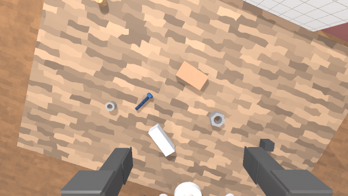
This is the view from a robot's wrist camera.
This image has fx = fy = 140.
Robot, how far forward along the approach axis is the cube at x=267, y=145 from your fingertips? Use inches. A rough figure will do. About 11 in, forward only.
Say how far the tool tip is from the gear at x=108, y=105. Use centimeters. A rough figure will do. 35 cm from the fingertips.
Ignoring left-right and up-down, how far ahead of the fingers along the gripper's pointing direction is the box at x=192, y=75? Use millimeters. Approx. 275 mm.
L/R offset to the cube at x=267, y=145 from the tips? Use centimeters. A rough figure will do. Approximately 26 cm to the right.
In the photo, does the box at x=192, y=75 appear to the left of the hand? no
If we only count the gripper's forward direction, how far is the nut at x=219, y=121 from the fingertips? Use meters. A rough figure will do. Roughly 0.29 m ahead of the tips.
